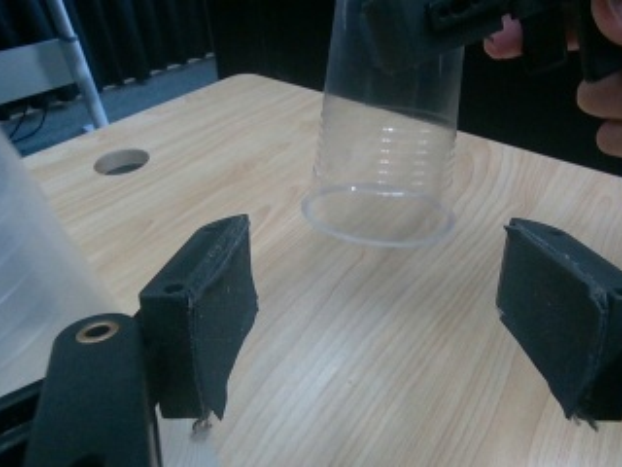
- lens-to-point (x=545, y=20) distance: 17 centimetres
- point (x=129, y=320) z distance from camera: 7 centimetres
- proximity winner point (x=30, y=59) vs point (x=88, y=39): Point (x=30, y=59)
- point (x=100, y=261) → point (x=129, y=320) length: 26 centimetres
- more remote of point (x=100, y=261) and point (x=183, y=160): Point (x=183, y=160)
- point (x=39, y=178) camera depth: 40 centimetres
